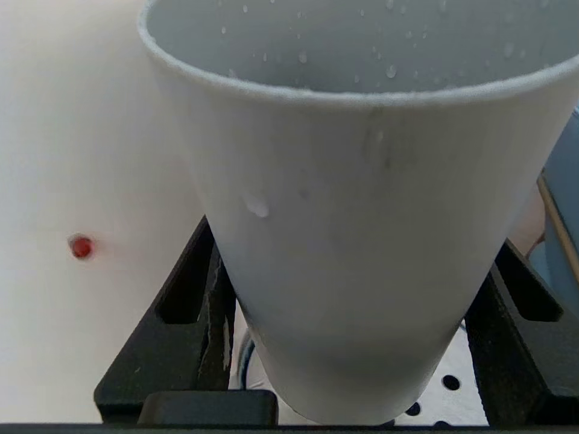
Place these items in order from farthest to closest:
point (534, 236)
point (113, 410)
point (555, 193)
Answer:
point (534, 236) > point (555, 193) > point (113, 410)

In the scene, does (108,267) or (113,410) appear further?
(108,267)

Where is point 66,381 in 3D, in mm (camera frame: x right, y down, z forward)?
(-81, 60, 145)

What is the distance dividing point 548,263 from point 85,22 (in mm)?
994

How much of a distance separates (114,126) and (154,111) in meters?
0.011

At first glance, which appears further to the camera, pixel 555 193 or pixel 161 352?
pixel 555 193

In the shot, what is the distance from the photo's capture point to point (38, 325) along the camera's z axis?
129mm

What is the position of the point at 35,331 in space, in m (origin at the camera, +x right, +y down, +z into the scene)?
(-0.083, 0.037, 0.130)

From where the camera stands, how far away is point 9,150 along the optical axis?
3.95 inches

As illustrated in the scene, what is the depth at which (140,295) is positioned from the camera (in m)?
0.134

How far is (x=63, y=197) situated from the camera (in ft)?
0.359

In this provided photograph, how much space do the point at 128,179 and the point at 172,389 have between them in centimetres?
6.7

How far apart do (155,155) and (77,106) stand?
2.3cm

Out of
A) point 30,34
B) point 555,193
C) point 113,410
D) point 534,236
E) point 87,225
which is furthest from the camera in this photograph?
point 534,236

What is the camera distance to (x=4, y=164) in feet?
0.334

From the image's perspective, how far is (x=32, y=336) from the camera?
13.1 cm

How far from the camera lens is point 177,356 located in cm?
7.3

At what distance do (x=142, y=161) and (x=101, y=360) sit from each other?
78mm

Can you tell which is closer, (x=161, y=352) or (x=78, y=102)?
(x=161, y=352)

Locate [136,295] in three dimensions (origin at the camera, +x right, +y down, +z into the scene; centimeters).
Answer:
(-5.1, 2.6, 13.3)

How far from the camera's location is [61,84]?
0.098 m

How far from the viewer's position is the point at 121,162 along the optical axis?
11.2 centimetres

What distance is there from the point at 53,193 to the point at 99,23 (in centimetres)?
4.5
